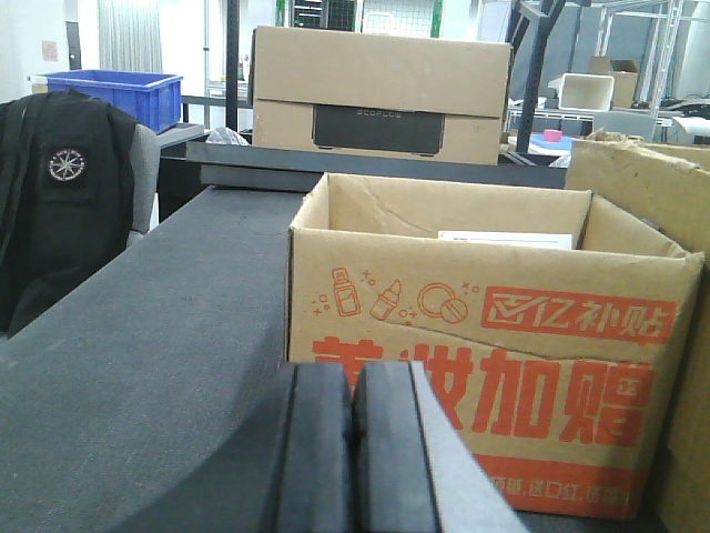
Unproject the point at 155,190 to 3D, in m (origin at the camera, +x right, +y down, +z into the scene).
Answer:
(-0.408, -0.115, 1.208)

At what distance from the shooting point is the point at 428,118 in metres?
1.01

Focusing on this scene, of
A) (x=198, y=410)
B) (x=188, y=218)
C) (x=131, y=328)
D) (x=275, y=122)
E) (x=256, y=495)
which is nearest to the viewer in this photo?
(x=256, y=495)

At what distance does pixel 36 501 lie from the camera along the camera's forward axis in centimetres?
29.8

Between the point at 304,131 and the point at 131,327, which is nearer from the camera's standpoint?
the point at 131,327

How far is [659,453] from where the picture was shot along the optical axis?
1.017ft

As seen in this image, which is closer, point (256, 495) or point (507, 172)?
point (256, 495)

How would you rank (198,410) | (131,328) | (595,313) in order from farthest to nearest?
(131,328), (198,410), (595,313)

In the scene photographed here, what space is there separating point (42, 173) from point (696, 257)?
112.1 centimetres

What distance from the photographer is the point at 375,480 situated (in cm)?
7.1

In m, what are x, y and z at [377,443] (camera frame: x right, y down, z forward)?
(0.005, 0.029, 0.079)

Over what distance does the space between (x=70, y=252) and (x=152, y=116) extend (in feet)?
1.58

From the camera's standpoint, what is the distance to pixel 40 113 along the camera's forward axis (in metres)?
1.10

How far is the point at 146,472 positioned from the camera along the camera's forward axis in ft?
1.05

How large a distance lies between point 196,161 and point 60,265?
1.236ft

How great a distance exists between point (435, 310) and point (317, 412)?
0.20 meters

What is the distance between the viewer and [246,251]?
0.70 meters

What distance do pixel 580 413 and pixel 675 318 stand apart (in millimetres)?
69

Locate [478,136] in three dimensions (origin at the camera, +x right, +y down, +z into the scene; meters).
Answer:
(0.255, -0.198, 1.019)

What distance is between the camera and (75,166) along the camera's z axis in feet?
3.60

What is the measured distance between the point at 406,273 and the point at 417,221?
0.505 feet

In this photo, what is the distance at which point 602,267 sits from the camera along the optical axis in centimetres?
26.8

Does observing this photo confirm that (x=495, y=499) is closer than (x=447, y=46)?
Yes
